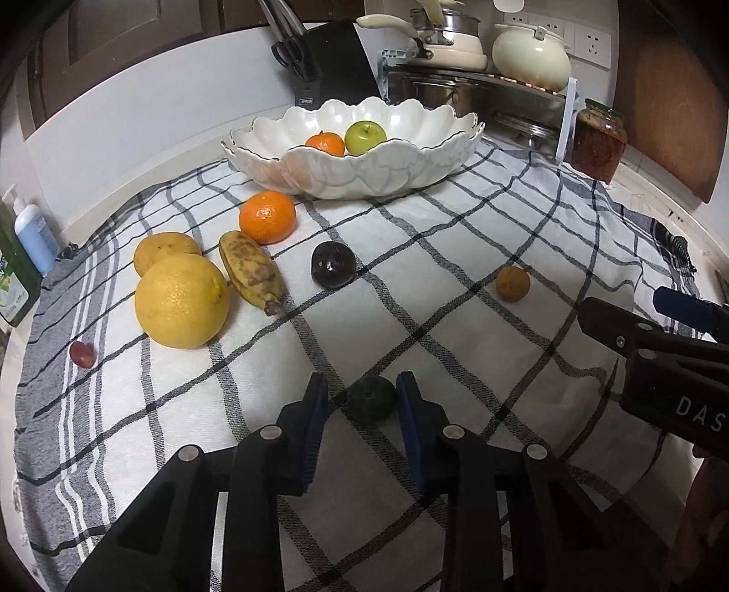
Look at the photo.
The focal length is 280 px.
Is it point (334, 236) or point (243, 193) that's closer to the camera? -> Point (334, 236).
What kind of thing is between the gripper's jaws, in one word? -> Fruit
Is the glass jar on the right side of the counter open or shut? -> The jar is shut with a lid on top.
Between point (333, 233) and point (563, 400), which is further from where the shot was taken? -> Point (333, 233).
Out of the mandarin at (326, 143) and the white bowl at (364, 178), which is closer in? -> The white bowl.
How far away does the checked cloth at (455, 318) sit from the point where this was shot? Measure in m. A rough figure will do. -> 0.16 meters.
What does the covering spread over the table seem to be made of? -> It seems to be made of woven fabric.
